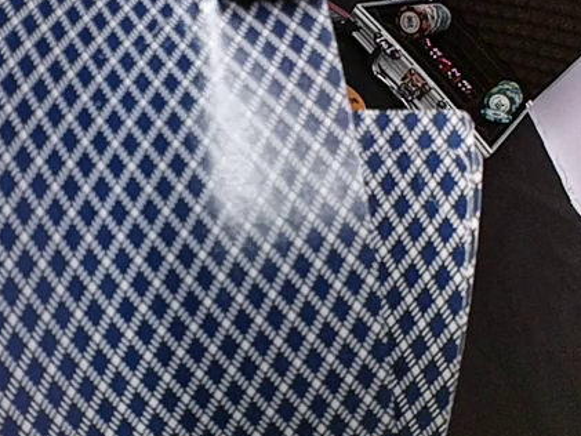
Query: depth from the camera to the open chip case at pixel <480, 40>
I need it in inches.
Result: approximately 22.4 inches
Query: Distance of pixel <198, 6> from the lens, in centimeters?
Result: approximately 6.2 centimeters
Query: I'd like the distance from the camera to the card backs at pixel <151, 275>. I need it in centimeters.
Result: approximately 5.6 centimeters
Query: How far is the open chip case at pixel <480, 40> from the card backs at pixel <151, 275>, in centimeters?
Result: approximately 63.2 centimeters
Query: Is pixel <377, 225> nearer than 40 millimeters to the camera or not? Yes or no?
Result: no
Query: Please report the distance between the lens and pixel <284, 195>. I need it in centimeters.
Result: approximately 6.2 centimeters
